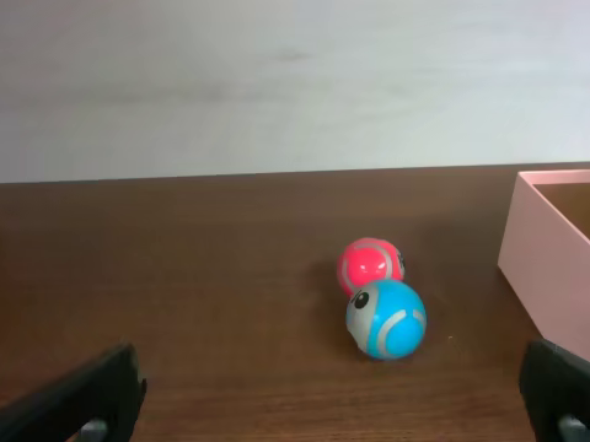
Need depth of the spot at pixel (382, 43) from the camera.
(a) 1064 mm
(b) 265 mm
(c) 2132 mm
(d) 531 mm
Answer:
d
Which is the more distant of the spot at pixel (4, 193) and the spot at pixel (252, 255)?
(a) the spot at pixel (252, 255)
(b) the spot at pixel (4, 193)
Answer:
b
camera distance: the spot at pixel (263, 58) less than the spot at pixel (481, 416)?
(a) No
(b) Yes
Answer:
a
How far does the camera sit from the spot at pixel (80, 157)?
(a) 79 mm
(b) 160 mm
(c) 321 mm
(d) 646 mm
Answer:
d
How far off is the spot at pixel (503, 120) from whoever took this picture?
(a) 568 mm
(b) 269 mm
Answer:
a
